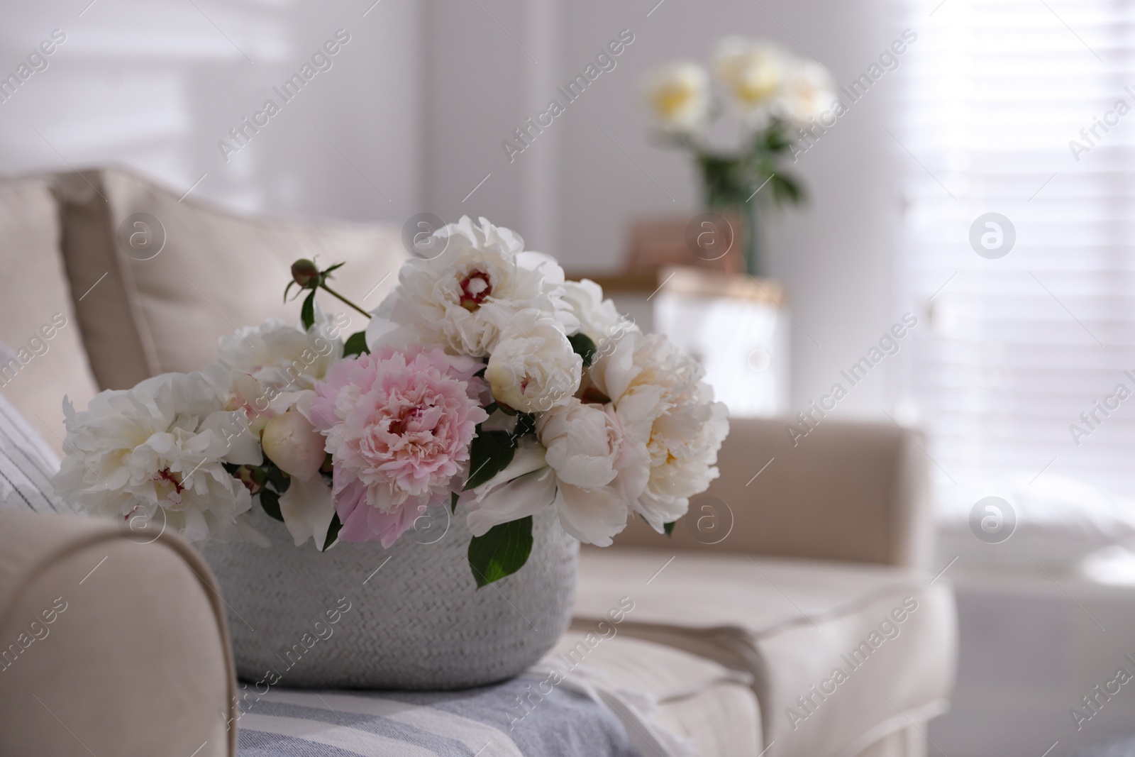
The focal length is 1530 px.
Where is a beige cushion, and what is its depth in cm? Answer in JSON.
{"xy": [198, 274], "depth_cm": 186.0}
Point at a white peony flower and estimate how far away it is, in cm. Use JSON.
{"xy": [162, 456], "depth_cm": 115.4}
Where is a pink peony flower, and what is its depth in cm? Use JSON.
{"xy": [397, 436], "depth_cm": 113.0}
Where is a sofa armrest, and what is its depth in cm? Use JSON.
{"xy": [811, 496], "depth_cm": 221.4}
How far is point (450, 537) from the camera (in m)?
1.262
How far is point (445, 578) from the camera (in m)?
1.261
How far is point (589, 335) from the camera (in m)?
1.256
